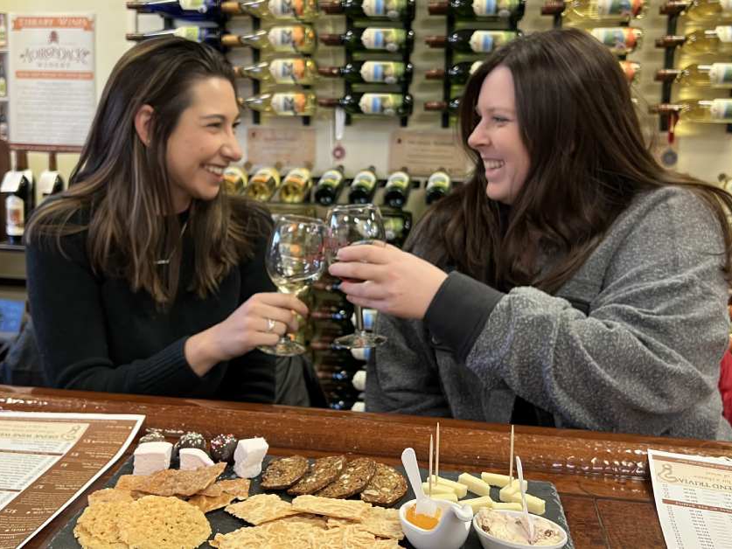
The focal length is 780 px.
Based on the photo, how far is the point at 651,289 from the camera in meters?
1.37

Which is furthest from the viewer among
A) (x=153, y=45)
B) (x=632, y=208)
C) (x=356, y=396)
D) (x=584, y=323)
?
(x=356, y=396)

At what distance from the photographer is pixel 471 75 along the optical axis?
1735 mm

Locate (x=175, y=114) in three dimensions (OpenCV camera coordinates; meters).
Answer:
(-0.45, -0.38, 1.83)

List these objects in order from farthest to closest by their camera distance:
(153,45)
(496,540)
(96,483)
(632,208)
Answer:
1. (153,45)
2. (632,208)
3. (96,483)
4. (496,540)

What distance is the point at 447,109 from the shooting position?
3.51 metres

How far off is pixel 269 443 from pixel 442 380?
0.59 m

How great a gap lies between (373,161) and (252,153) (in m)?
0.61

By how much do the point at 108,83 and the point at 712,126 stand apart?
2743mm

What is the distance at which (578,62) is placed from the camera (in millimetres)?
1533

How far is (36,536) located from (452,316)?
2.38ft

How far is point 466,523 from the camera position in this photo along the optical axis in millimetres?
755

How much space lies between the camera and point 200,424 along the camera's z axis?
1.11 metres

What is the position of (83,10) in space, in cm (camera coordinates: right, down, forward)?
(-146, -136, 398)

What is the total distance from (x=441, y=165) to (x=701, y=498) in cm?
288

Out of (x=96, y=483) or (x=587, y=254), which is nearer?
(x=96, y=483)

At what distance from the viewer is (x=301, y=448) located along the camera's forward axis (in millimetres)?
1052

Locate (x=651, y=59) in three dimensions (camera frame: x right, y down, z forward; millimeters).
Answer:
(1282, -967, 3552)

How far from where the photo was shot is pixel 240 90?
12.4 feet

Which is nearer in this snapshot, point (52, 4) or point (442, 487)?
point (442, 487)

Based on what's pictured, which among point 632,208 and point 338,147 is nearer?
point 632,208

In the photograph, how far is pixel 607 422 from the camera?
4.40 feet

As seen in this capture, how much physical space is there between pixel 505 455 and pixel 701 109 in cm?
280
